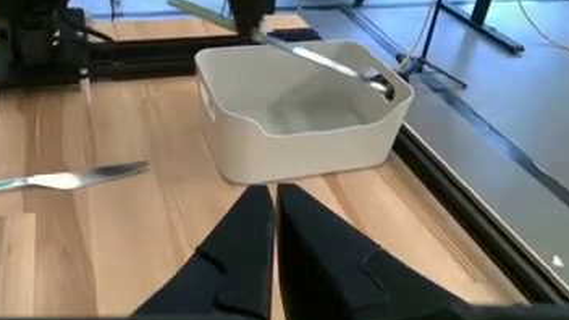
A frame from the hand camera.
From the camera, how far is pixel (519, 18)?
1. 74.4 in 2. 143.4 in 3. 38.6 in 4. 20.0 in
2. 143.4 in
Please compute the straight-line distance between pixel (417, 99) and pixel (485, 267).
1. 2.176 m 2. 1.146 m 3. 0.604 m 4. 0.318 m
1. 2.176 m
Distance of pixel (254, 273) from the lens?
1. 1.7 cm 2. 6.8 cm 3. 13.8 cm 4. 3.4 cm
2. 6.8 cm
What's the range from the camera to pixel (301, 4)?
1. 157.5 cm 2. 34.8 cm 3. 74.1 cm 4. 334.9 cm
4. 334.9 cm
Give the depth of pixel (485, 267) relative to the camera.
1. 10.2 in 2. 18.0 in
2. 18.0 in
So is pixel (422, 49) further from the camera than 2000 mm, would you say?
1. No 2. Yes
2. Yes
